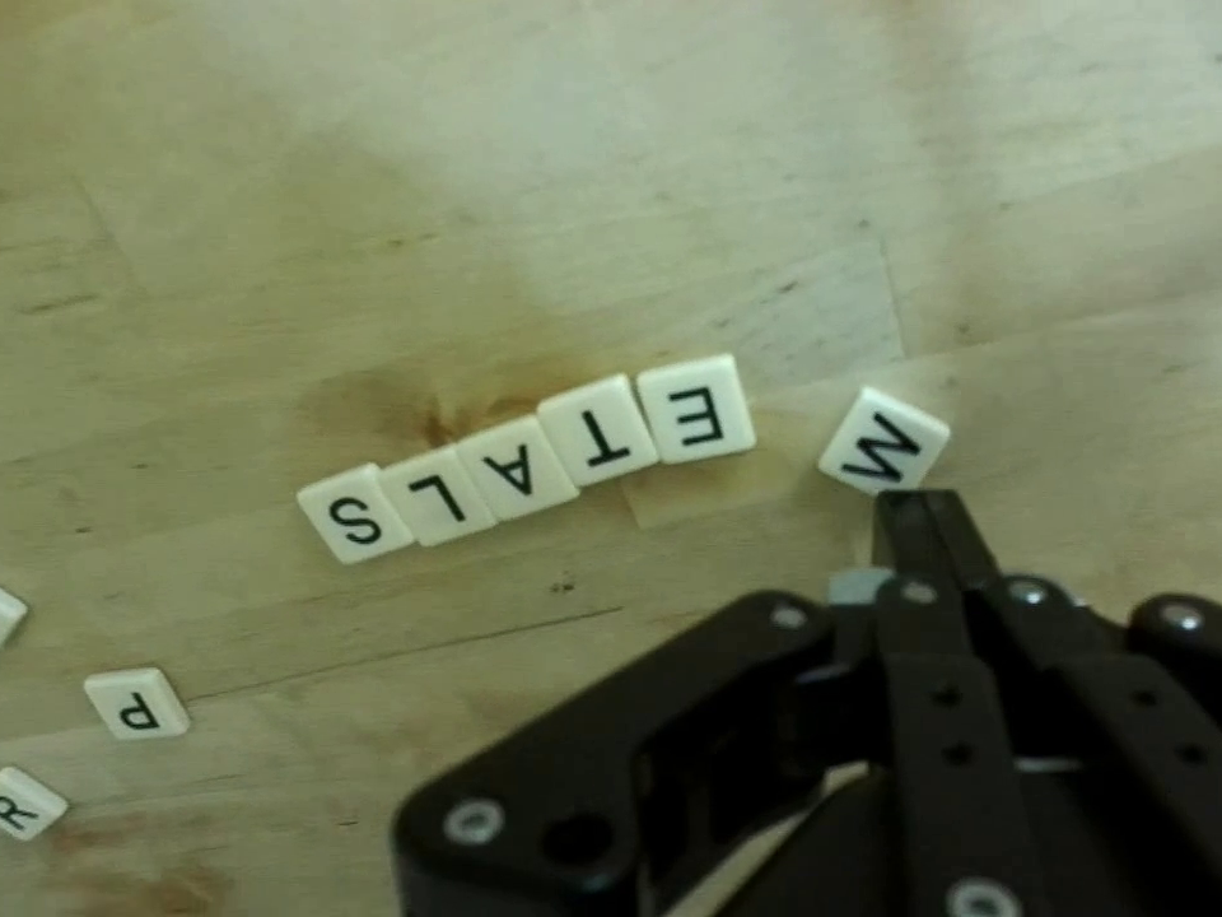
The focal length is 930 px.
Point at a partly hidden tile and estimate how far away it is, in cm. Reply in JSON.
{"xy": [886, 443], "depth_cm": 17.9}
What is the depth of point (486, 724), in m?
0.223
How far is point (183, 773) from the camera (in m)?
0.239
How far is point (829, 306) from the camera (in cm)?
16.7
